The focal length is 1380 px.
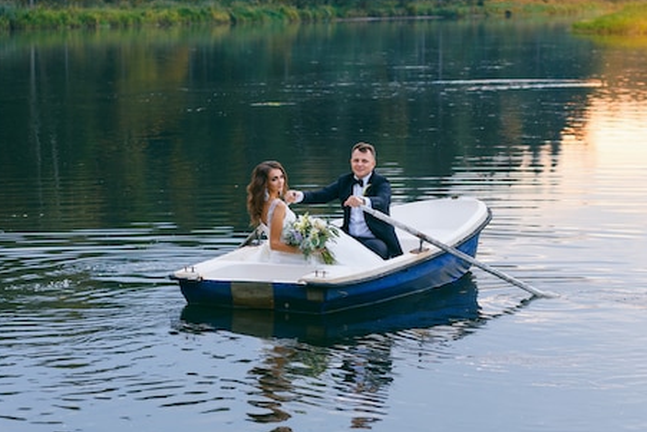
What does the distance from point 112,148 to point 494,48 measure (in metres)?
37.1

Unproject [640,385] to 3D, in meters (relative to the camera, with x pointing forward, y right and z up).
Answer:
(10.11, 2.32, -1.24)

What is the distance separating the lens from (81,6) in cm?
7629

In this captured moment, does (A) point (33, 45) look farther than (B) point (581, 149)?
Yes

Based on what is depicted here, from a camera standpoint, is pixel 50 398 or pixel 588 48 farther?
pixel 588 48

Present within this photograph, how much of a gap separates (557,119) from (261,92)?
950 centimetres

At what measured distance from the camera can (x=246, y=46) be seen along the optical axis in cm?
5774

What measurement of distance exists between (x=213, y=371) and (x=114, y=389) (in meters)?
0.86

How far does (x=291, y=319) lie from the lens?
12050 millimetres

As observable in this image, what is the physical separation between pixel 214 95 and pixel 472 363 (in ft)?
82.5

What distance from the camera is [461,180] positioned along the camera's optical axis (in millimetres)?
20425

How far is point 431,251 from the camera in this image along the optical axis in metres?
12.9

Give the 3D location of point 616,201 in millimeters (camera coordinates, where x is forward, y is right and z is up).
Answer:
(18490, 3936, 193)

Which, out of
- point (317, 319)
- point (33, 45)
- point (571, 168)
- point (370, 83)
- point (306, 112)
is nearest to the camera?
point (317, 319)

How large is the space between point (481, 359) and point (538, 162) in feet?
39.4

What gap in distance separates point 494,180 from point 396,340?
922cm

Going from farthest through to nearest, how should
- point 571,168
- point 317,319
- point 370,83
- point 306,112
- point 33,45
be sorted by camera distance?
point 33,45, point 370,83, point 306,112, point 571,168, point 317,319

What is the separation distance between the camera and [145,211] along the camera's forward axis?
57.2 ft

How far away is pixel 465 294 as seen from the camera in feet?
43.6

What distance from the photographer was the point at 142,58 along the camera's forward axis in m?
49.1

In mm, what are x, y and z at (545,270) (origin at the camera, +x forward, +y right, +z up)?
(13945, 2252, -552)

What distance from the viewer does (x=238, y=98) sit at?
34594 millimetres

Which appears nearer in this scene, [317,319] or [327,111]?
[317,319]
